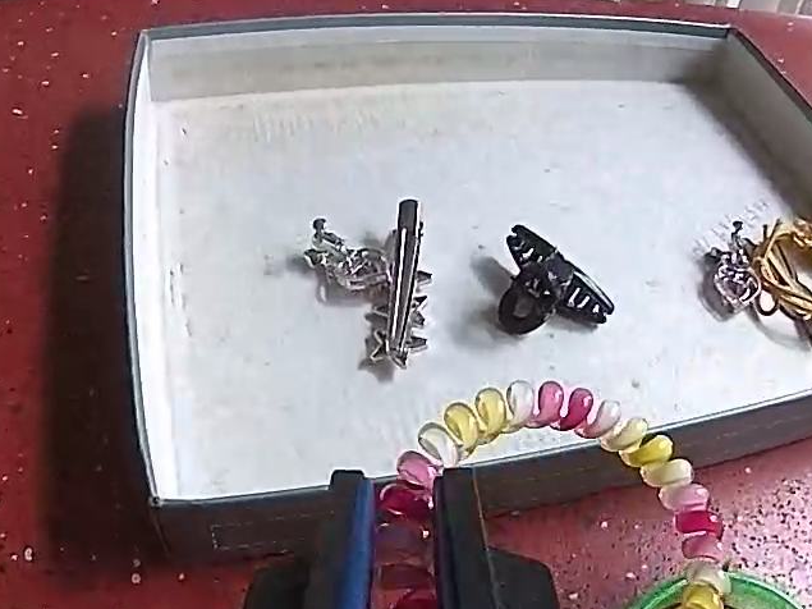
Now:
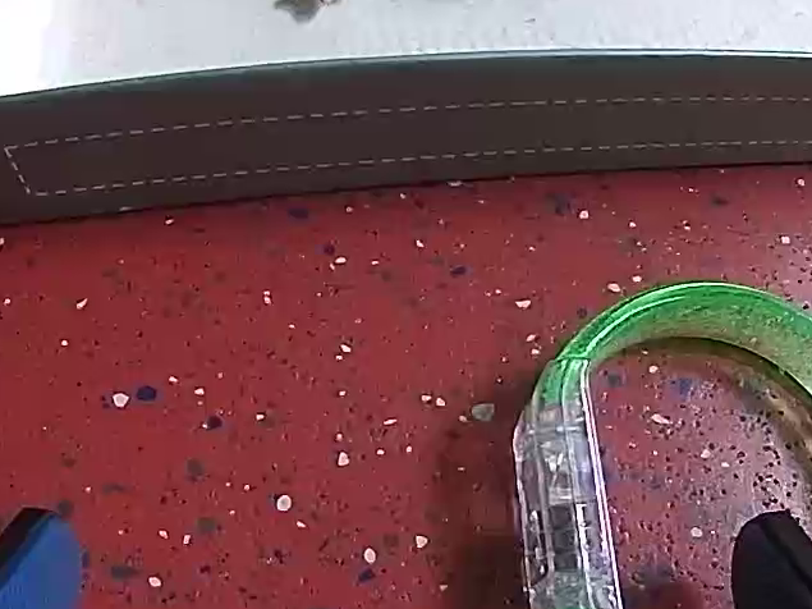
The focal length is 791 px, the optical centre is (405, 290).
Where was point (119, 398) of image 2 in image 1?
out of view
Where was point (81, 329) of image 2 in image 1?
out of view
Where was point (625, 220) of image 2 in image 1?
[632, 524]
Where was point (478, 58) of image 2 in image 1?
[552, 453]
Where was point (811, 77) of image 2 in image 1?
[759, 416]
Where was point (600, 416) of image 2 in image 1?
out of view
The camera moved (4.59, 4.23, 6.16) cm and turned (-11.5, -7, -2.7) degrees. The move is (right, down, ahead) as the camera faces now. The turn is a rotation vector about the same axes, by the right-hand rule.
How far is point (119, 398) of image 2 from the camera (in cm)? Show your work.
In image 1: out of view, so can't triangulate
Depth by eye ≈ 13.1 cm
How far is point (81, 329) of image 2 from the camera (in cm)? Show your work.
In image 1: out of view, so can't triangulate
Depth by eye ≈ 13.8 cm
